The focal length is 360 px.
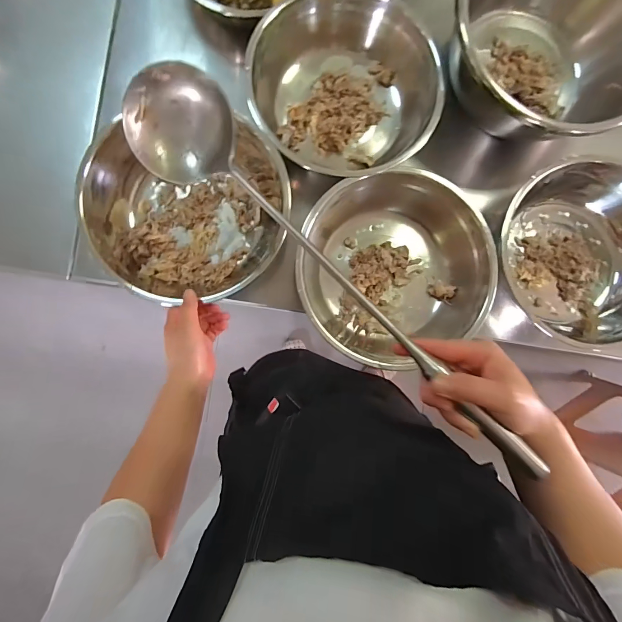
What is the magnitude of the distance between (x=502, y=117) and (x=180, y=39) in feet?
1.72

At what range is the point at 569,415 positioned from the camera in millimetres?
1216

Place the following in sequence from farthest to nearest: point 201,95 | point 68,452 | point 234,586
1. point 68,452
2. point 201,95
3. point 234,586

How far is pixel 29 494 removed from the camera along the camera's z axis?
1.65m

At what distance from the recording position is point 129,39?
0.54 meters

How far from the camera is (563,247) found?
567 millimetres

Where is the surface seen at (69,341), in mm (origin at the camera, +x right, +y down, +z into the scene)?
(-1334, 166, 1967)

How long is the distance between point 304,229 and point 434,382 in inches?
11.05

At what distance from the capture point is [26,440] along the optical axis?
1.72m

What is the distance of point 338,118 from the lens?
532mm

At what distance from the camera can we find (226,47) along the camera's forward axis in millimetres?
615

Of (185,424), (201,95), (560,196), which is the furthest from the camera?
(560,196)

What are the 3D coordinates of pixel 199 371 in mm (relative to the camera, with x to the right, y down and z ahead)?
(-132, 72, 425)

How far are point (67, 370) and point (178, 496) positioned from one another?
2.00m

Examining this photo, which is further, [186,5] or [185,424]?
[186,5]

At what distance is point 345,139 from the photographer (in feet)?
1.82

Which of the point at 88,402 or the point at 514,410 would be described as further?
the point at 88,402

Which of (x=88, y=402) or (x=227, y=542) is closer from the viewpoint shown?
(x=227, y=542)

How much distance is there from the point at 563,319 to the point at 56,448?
2.29 meters

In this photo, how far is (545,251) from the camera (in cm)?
57.2

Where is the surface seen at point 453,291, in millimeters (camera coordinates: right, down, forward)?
(216, -30, 546)

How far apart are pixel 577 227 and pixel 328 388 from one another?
49.8 centimetres

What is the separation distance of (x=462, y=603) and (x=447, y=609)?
1.1 centimetres
